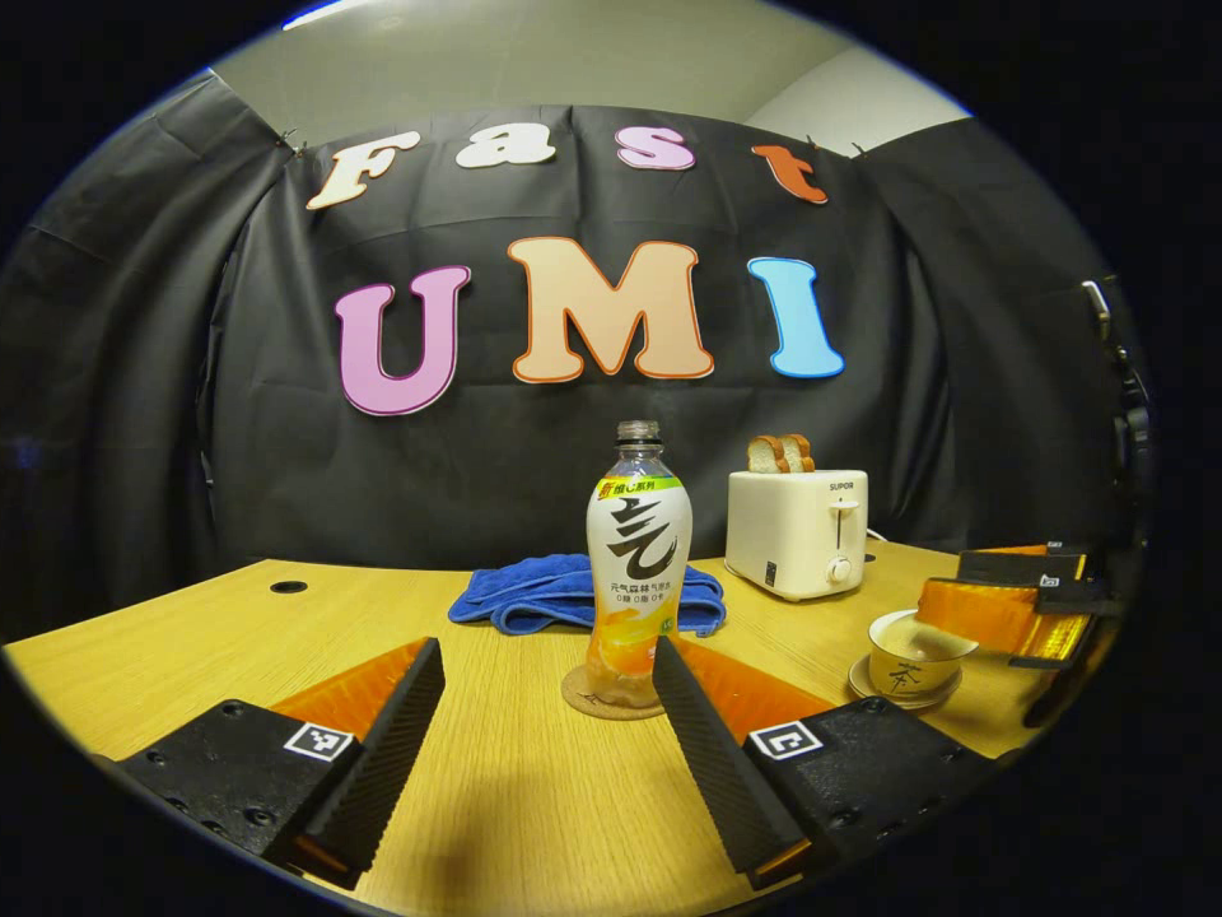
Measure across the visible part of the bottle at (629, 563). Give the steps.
Real size ≈ 5.4 cm
Endpoints: (591, 563), (685, 564)
Size in pixels = √((685 − 591)² + (564 − 563)²) = 94 px
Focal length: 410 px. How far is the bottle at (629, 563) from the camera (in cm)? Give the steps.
Distance = focal length × real size / size in pixels = 410 × 5.4 / 94 = 23.6 cm
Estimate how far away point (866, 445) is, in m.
0.674
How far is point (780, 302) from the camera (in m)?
0.712
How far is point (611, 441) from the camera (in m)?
0.728
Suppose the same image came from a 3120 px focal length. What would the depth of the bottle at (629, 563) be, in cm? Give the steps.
Distance = focal length × real size / size in pixels = 3120 × 5.4 / 94 = 179.2 cm
